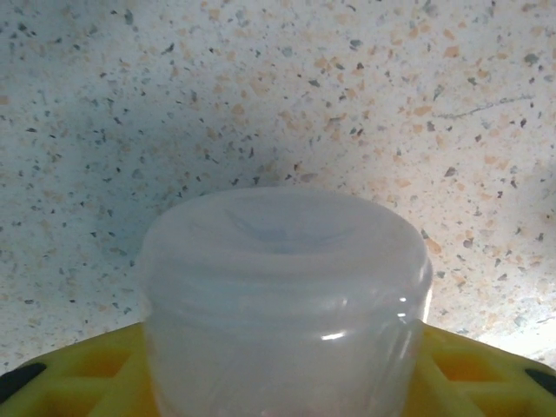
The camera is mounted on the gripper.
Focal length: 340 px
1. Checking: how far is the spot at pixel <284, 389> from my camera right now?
2.7 inches
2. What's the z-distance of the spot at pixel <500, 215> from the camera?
4.1 inches
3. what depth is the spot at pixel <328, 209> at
4.2 inches
